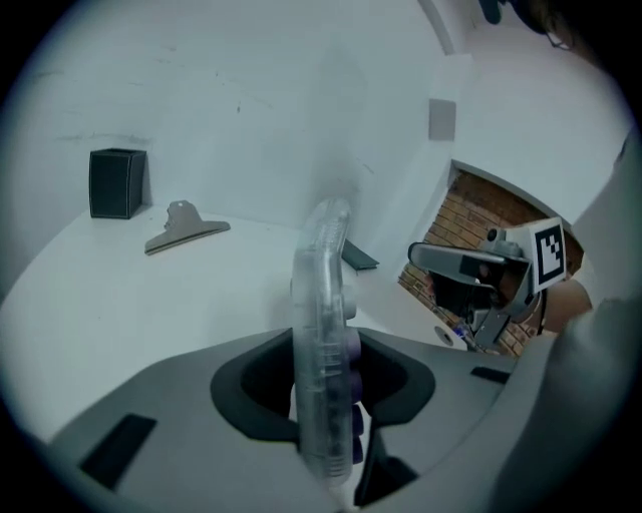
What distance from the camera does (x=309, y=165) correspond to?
0.419 meters

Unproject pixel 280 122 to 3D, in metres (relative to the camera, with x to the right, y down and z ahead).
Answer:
(-0.104, -0.337, 0.304)

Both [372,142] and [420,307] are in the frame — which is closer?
[420,307]

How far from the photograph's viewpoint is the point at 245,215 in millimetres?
398

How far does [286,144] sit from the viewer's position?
0.347 metres

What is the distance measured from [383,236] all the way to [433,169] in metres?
0.495

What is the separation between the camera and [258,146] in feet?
1.027

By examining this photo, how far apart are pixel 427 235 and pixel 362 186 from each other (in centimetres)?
63.3

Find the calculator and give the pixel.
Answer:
(322, 330)

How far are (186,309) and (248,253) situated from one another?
15.8 centimetres

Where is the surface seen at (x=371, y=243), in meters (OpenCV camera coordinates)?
(0.305, -0.071, 0.896)

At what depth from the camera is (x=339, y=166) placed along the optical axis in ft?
1.569

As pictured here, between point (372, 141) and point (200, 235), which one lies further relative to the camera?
point (372, 141)

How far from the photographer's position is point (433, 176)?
2.208 feet

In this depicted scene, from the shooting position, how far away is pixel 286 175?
0.399m

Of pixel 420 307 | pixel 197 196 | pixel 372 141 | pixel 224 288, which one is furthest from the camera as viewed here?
pixel 372 141

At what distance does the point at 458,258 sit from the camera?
123 mm

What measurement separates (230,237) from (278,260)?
0.374ft
